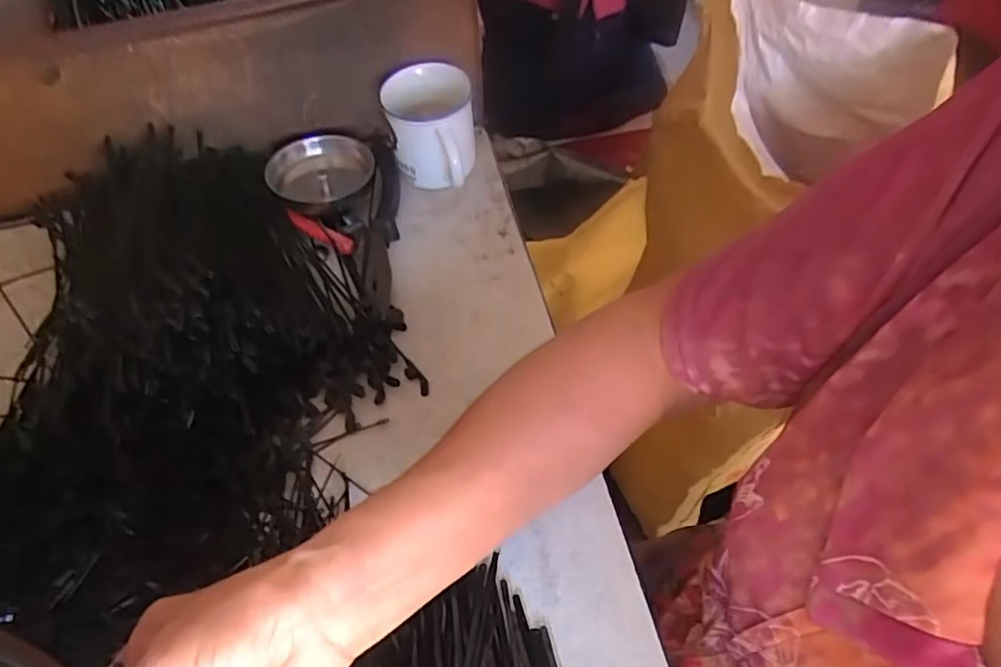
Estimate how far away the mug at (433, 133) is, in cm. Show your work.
Edge pixels: (426, 61), (426, 190)
True size ≈ 9.9 cm
Size in pixels = 190 - 61 = 129 px
Focal length ≈ 630 px
Distance = focal length × true size / size in pixels = 630 × 9.9 / 129 = 48.3 cm
